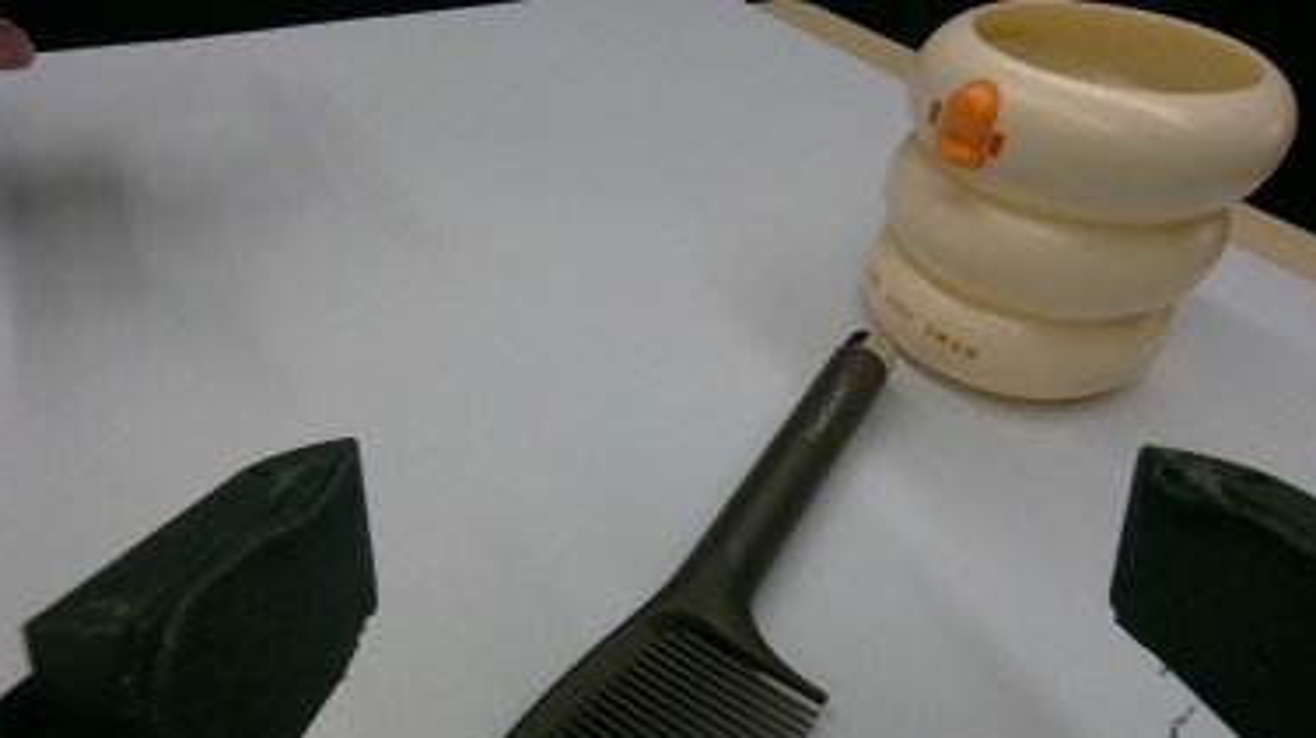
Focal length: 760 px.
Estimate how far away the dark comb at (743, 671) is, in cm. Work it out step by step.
Real size ~ 4.4 cm
Edge pixels: (656, 596), (810, 728)
Apparent size = sqrt((810 - 656)**2 + (728 - 596)**2) = 203 px
Depth = focal length * real size / apparent size = 760 * 4.4 / 203 = 16.5 cm
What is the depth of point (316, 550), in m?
0.071
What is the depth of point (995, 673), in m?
0.181
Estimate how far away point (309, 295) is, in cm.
27.6
